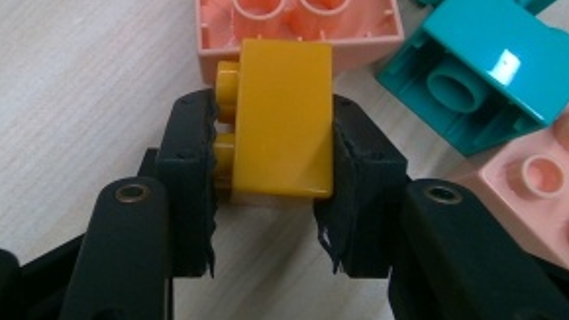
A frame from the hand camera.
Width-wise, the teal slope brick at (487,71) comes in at 3.1 centimeters.
